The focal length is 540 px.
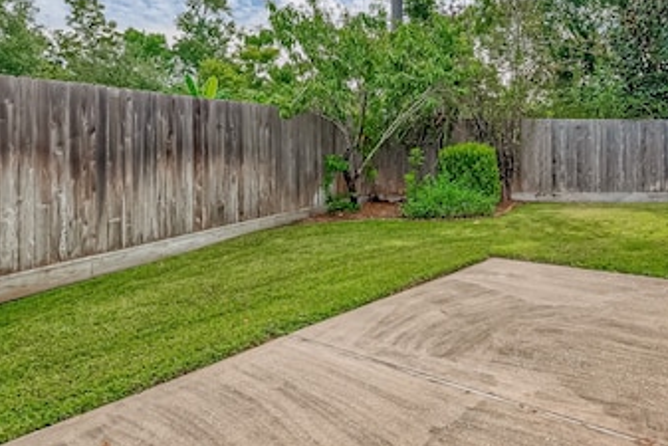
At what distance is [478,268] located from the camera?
499cm

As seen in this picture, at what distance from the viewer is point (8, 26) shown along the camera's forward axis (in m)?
17.4

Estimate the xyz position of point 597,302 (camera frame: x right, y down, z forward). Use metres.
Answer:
(1.95, 0.58, 3.83)

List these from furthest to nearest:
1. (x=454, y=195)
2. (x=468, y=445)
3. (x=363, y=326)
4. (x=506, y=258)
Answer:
(x=454, y=195) → (x=506, y=258) → (x=363, y=326) → (x=468, y=445)

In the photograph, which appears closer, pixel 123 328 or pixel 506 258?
pixel 123 328

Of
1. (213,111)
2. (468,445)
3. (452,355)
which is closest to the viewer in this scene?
(468,445)

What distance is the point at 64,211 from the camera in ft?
17.4

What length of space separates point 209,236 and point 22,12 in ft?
51.6

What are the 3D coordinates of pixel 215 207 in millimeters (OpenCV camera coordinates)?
(-1410, -243, 6970)

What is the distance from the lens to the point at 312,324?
374 cm

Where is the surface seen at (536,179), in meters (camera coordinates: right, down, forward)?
(4.28, -0.92, 10.82)

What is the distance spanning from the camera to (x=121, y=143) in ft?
19.0

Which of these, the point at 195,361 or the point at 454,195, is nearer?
the point at 195,361

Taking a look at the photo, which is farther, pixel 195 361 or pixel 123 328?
pixel 123 328

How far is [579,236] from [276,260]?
3.68 m

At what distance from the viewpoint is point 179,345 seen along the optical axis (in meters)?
3.52

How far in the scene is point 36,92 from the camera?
16.3 feet

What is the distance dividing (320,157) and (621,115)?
8.90m

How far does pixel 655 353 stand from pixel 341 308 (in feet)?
6.69

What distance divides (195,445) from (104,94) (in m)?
4.21

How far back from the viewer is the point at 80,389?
120 inches

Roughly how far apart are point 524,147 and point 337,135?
4.16 metres

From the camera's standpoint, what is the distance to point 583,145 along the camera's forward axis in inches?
417
